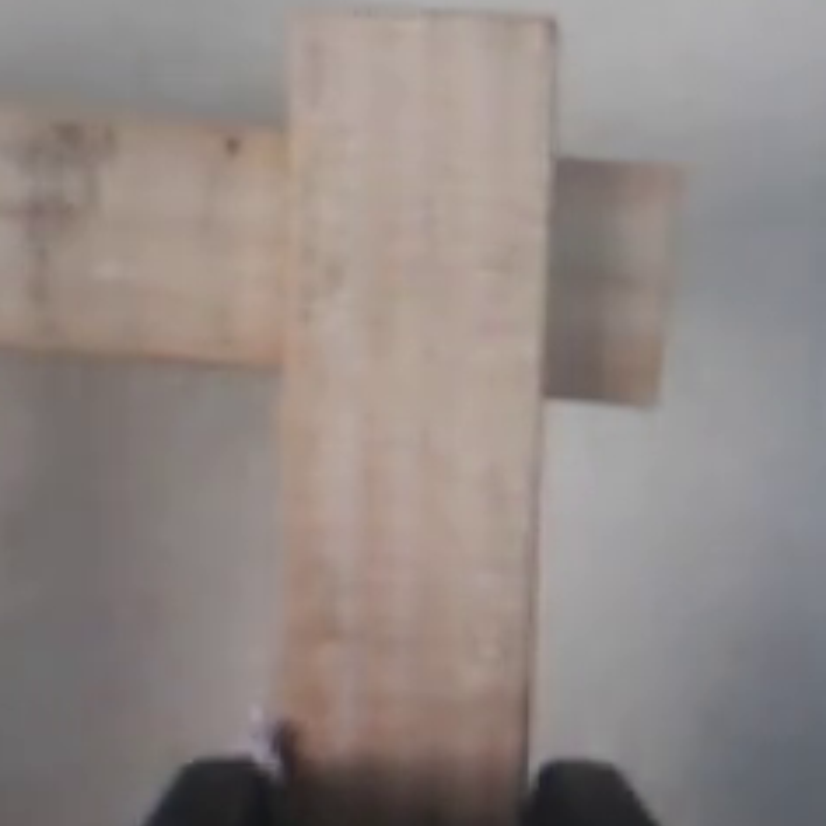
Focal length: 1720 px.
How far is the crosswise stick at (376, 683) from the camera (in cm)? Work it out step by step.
Real span ≈ 1.5 cm
Edges: (283, 680), (528, 688)
Span in the image = √((528 − 283)² + (688 − 680)²) = 245 px
Depth = focal length × real span / span in the image = 1720 × 1.5 / 245 = 10.5 cm
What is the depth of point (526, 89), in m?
0.103
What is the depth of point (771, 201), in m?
0.163
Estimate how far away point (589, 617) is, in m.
0.164
